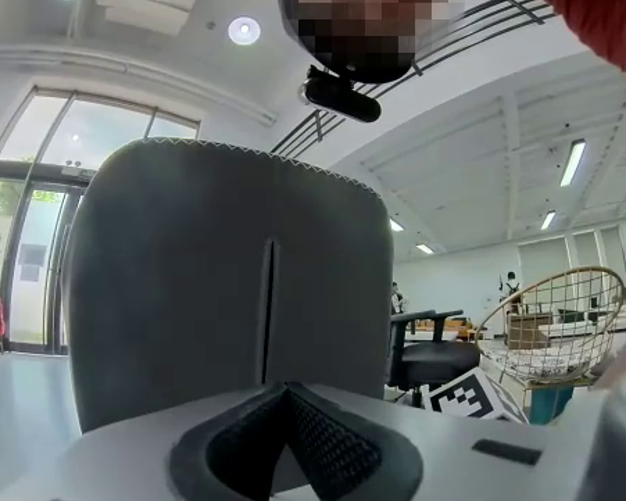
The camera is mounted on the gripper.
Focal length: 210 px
The depth of pixel (114, 121) is 2.38 m.
Checking pixel (432, 174) against pixel (226, 126), the farther from the camera turns out to be pixel (226, 126).
In this photo, of pixel (217, 114) and pixel (311, 140), the one closer to the camera is pixel (311, 140).
Between pixel (296, 122) and pixel (329, 133), the nearer to the camera turns out to be pixel (329, 133).
